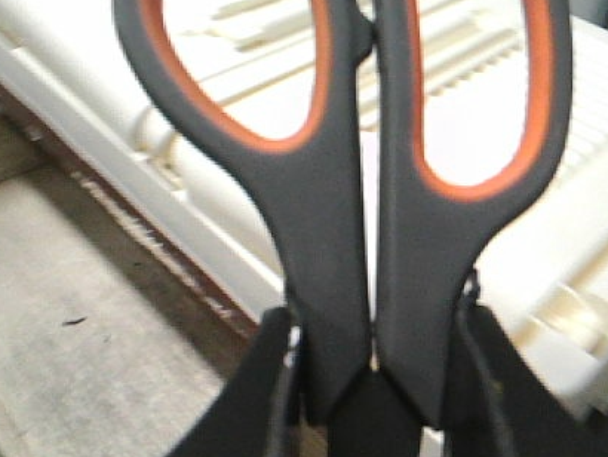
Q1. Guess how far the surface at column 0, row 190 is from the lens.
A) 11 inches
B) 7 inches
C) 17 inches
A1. C

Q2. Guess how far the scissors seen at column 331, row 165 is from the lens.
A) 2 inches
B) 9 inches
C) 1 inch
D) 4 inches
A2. D

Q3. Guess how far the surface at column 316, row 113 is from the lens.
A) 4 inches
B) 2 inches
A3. A

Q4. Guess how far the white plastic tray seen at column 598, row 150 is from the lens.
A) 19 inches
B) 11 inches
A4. B

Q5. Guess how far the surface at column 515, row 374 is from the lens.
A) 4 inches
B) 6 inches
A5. A

